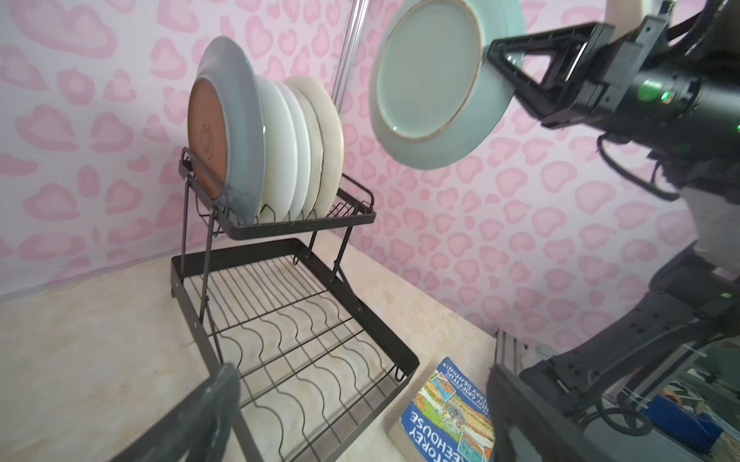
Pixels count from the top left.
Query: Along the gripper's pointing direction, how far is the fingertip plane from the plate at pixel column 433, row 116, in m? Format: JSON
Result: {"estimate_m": 0.26}
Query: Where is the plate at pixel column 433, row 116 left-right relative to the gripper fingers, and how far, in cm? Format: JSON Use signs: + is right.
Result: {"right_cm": 9}
